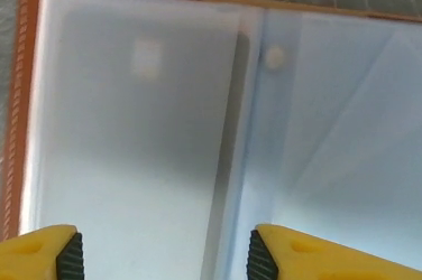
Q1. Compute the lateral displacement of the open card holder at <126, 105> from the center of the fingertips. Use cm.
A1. About 1.1 centimetres left, I think.

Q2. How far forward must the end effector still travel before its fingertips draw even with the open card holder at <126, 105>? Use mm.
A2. About 41 millimetres.

